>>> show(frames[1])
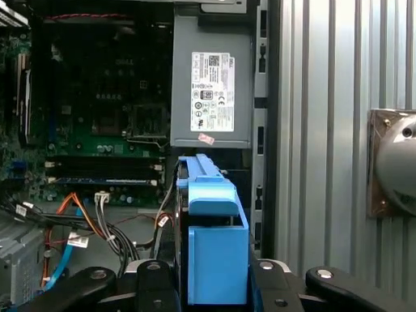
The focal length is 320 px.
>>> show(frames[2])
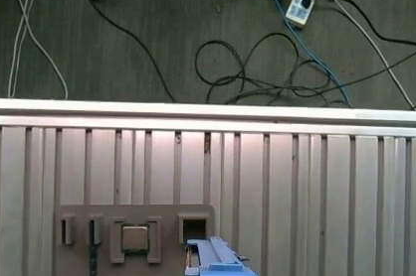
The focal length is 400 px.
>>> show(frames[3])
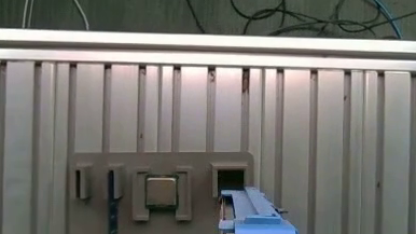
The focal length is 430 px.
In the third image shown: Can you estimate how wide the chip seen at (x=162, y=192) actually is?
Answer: 3.4 centimetres or so.
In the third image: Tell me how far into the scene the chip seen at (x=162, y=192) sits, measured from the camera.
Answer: Looks like 47.4 centimetres.
